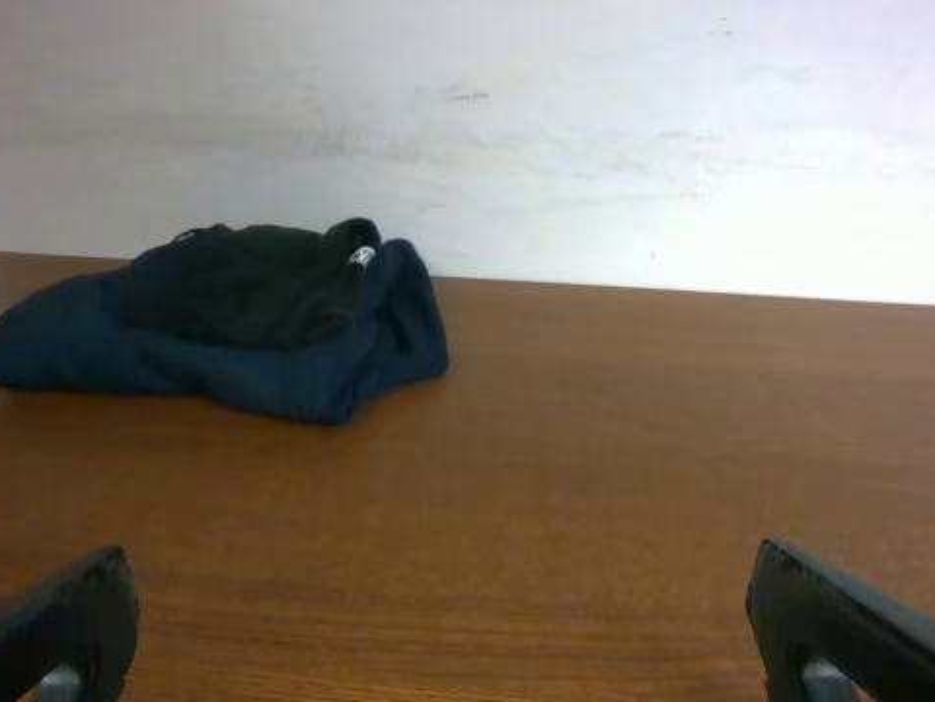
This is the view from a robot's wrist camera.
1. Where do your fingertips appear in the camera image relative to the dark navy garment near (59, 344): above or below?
Below
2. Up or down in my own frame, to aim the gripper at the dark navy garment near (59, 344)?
Down
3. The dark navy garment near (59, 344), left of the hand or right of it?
left
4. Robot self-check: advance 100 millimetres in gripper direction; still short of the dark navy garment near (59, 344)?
Yep
